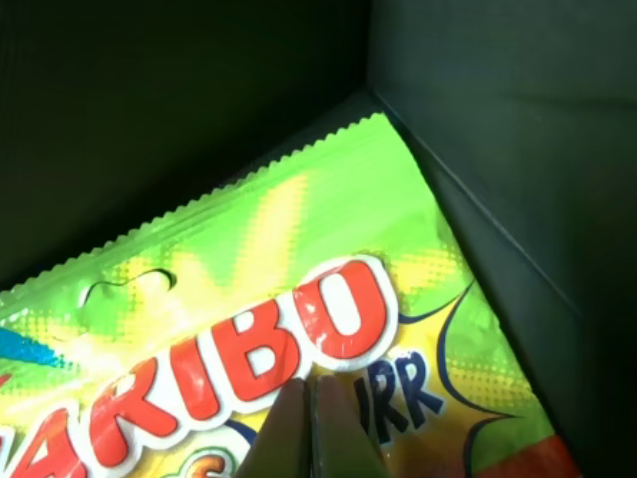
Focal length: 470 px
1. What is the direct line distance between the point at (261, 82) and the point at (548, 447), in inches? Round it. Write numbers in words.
four inches
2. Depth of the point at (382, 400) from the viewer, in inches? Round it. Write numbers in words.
four inches
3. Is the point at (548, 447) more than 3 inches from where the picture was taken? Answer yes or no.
yes
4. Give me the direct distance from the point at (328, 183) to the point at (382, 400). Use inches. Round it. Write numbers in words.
two inches
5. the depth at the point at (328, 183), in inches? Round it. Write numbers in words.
four inches
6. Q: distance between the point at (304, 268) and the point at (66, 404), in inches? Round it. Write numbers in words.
two inches
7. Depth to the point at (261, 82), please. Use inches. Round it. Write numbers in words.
four inches
